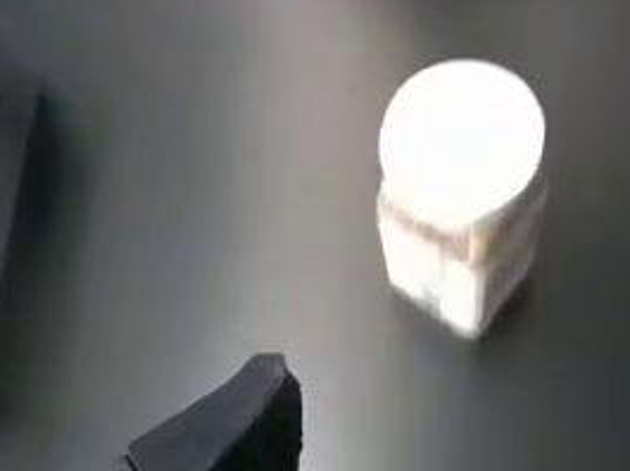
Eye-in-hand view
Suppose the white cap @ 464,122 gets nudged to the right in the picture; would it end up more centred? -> no
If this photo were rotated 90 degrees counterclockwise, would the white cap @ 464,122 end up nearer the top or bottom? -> top
